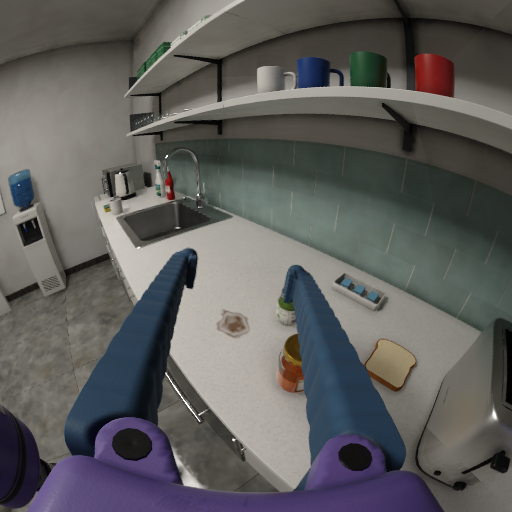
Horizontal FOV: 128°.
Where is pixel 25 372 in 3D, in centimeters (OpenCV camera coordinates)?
(-184.9, 93.5, 98.2)

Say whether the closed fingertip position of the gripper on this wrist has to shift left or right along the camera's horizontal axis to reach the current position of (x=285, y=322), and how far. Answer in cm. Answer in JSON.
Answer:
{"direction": "right", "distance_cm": 8.8}

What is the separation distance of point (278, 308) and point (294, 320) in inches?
1.85

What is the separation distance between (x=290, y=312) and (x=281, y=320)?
0.125 ft

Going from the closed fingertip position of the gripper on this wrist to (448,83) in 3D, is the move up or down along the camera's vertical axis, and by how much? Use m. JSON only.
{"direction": "up", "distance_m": 0.314}

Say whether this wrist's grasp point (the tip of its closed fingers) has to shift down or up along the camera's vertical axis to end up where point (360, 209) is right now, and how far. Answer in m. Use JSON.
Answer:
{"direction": "up", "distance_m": 0.170}

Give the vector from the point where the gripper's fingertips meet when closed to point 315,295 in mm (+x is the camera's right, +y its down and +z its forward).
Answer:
(73, 10, -103)

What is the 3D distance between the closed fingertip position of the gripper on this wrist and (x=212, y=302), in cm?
31.9

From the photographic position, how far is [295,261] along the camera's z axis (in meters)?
0.77

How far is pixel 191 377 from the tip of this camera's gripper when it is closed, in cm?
25.5

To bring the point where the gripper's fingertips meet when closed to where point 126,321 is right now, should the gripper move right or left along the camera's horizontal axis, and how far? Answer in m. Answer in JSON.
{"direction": "left", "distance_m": 0.042}

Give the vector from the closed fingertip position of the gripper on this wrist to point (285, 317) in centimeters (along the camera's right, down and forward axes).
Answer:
(8.6, 11.4, 20.1)

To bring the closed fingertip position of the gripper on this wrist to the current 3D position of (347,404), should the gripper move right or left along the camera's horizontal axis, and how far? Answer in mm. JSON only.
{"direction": "right", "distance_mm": 51}

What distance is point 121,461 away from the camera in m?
0.03

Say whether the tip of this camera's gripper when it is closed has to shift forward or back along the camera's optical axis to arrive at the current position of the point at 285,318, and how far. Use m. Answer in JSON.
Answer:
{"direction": "forward", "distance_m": 0.203}

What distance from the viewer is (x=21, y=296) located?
5.641 feet

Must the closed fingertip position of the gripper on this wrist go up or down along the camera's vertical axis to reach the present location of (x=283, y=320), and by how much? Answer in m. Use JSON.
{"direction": "down", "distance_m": 0.123}

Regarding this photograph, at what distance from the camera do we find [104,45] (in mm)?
1345

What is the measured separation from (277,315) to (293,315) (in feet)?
0.14

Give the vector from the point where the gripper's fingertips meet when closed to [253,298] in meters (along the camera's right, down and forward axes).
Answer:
(0.013, 0.089, 0.305)
